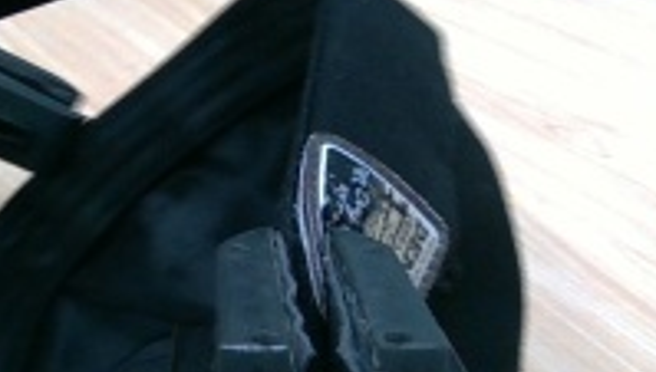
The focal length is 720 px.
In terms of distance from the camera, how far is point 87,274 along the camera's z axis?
0.759 ft

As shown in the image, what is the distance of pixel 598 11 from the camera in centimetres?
44.9

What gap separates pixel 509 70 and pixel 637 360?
187mm

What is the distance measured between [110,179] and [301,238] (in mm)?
143

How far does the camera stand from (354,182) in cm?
12.5

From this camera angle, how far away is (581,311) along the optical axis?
26.3 centimetres

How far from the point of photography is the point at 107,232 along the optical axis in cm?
23.3

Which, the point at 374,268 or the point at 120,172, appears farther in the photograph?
the point at 120,172

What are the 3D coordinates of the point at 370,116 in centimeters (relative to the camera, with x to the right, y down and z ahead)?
(0.7, -1.3, 13.8)

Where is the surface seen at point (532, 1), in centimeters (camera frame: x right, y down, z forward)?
(12.0, -11.0, 45.8)

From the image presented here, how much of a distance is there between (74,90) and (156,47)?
0.17 meters

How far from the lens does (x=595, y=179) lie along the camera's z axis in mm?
323

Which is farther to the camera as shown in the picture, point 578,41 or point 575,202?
point 578,41

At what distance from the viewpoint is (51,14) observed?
1.422 ft

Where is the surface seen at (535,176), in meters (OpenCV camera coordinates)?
(0.088, -0.004, 0.323)

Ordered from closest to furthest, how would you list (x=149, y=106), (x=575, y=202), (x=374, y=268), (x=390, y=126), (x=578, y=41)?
(x=374, y=268)
(x=390, y=126)
(x=149, y=106)
(x=575, y=202)
(x=578, y=41)

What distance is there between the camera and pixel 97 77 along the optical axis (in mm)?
377

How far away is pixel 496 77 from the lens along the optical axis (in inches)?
15.29

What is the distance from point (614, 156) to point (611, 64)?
0.08 meters

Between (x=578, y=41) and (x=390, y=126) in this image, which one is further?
(x=578, y=41)

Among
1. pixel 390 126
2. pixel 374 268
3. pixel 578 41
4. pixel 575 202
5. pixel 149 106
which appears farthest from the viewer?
pixel 578 41
